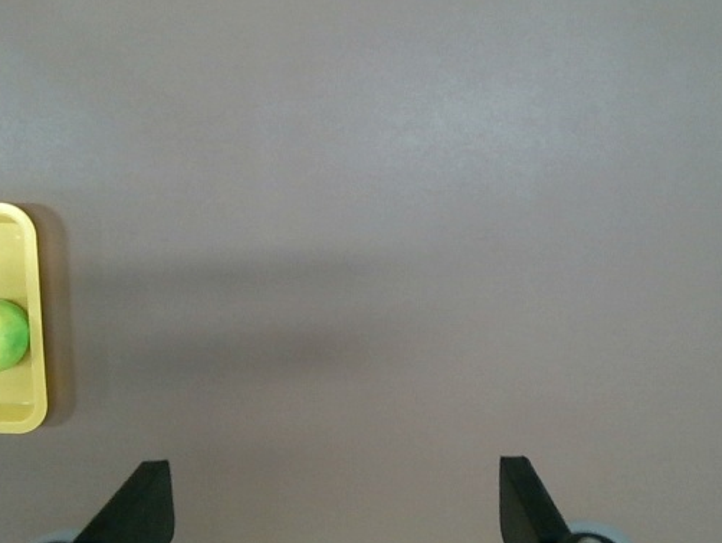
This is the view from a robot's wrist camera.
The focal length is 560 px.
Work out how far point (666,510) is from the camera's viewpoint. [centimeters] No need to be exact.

66

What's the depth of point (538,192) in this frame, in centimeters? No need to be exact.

60

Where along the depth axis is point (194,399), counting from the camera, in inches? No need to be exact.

26

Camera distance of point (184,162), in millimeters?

617

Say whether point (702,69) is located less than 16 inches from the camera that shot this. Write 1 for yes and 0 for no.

0

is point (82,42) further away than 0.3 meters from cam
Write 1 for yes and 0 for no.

1

